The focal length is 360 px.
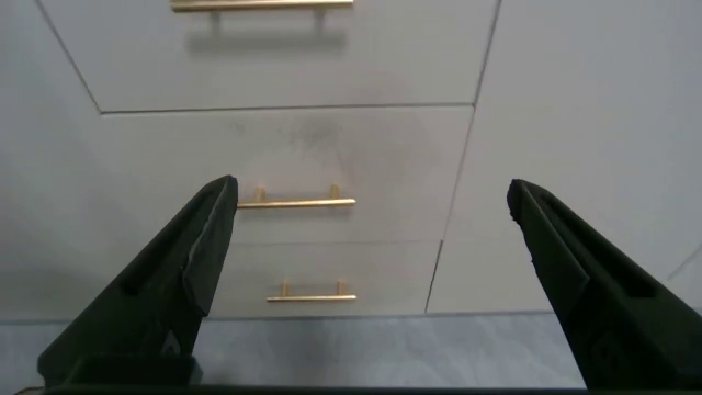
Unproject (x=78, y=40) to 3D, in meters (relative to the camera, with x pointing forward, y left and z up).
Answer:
(0.311, 0.238, 0.138)

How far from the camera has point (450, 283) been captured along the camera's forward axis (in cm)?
63.3

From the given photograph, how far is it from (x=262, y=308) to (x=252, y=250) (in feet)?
0.590

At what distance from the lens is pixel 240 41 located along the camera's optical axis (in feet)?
1.043

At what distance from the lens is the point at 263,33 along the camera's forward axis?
0.314 m

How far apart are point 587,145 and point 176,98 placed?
0.463 m

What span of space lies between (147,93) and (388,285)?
463 mm

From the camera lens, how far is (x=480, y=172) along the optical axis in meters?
0.447

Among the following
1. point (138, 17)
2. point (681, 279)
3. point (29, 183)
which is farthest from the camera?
point (681, 279)

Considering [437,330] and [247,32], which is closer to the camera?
[247,32]

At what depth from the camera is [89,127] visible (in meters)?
0.374

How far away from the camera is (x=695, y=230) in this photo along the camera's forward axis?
555 mm

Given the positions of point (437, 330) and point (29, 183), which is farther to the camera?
point (437, 330)

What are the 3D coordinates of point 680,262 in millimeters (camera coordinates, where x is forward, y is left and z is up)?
(620, -579, -114)

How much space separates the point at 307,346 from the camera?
0.737 metres

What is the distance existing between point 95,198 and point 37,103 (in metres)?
0.134

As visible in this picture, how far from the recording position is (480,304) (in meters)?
0.697

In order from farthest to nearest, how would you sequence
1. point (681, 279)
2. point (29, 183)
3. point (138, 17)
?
point (681, 279)
point (29, 183)
point (138, 17)

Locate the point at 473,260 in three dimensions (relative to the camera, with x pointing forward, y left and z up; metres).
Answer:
(0.585, -0.203, -0.104)

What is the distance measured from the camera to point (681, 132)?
0.416 m

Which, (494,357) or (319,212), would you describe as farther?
(494,357)

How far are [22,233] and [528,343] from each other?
88.5 cm

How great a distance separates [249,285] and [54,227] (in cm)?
28.5
